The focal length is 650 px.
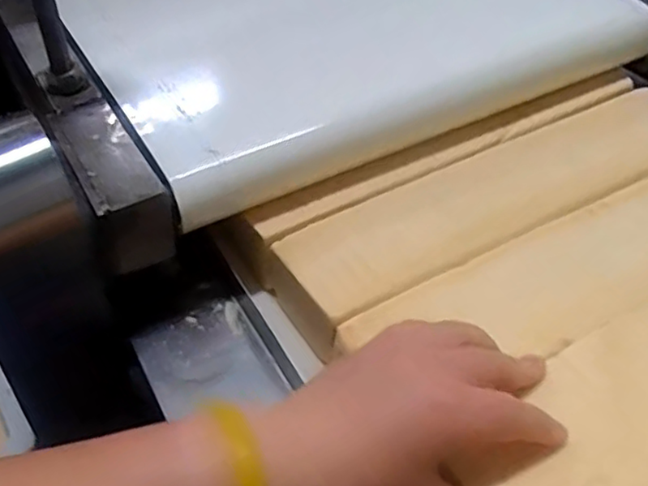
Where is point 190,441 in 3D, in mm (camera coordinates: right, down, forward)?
(-62, 92, 297)

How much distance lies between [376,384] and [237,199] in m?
0.174

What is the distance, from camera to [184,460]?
0.951 ft

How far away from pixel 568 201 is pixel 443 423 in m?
0.234

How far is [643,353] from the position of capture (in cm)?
39.8

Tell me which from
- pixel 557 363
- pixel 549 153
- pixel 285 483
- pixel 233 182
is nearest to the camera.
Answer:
pixel 285 483

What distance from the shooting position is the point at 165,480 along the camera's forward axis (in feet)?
0.925

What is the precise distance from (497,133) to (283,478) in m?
0.335

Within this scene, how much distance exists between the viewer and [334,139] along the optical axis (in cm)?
46.1

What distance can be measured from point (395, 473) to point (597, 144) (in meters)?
0.327

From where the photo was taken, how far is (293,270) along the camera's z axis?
0.418 metres

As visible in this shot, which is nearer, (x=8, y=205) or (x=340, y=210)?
(x=8, y=205)

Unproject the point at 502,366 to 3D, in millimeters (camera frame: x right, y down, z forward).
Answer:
(87, 62, 349)

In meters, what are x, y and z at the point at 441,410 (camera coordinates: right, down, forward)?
(0.050, 0.074, 0.305)

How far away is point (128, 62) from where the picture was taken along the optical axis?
3.429 feet

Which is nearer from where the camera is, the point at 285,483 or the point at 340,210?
the point at 285,483

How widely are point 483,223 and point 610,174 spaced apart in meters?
0.106

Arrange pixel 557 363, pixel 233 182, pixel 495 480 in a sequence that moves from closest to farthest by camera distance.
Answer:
pixel 495 480 → pixel 557 363 → pixel 233 182

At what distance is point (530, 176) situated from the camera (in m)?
0.493

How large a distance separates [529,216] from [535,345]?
106 mm

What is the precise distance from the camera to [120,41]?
0.992 metres

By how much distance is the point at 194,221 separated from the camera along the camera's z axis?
421 mm

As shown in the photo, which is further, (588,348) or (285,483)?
(588,348)
